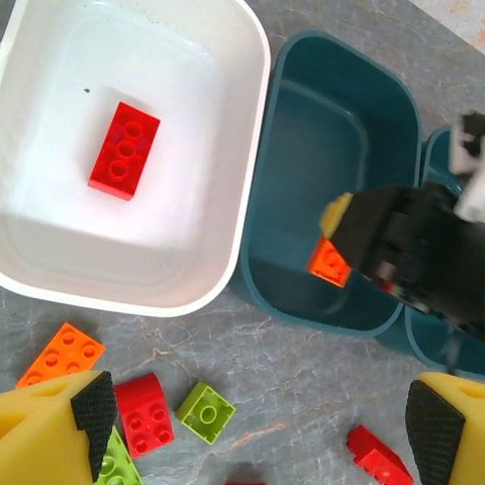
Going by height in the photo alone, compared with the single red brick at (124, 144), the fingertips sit lower.
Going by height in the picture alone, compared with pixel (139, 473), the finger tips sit higher.
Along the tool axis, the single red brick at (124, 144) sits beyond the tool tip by 9 in.
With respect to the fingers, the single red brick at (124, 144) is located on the left.
